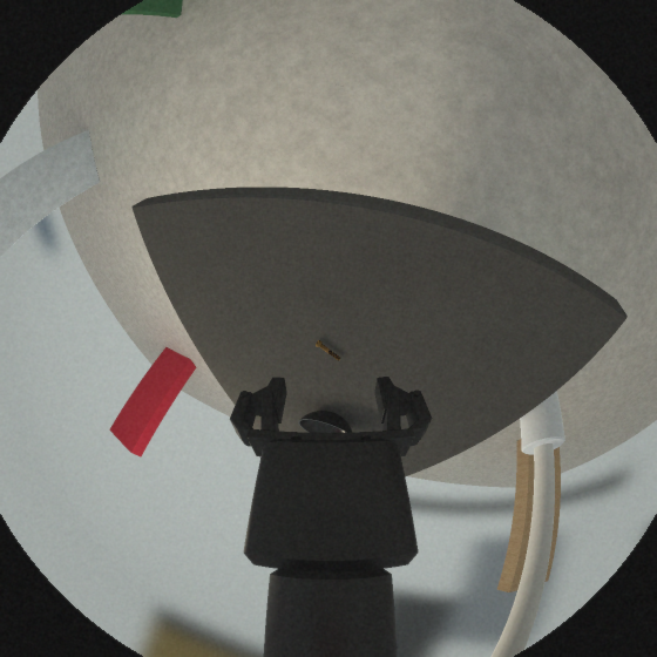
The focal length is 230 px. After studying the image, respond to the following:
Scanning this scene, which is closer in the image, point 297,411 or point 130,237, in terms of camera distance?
point 297,411

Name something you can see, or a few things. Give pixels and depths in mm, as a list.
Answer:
- bowl [325, 418]: 369 mm
- bolt [326, 349]: 261 mm

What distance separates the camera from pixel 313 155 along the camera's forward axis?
717mm

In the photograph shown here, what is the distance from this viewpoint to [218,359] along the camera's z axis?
410 millimetres

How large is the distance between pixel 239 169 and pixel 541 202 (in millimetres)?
1240

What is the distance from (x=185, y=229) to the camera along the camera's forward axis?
0.203m

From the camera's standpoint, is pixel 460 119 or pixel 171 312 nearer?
pixel 460 119

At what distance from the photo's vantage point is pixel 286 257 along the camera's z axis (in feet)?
0.637

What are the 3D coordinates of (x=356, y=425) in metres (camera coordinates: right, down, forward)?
(0.052, 0.183, 0.416)

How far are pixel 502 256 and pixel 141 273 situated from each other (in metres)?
2.547

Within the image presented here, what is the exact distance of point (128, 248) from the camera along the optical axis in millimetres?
1503

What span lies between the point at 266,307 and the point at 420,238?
0.174m

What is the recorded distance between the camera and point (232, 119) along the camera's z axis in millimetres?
644

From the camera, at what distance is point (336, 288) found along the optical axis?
202 mm

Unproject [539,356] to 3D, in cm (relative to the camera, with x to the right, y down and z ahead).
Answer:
(21.3, 2.8, 16.8)

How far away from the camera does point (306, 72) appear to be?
0.461 m

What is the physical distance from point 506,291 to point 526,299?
22mm

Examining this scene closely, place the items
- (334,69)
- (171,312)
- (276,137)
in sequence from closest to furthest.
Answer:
1. (334,69)
2. (276,137)
3. (171,312)
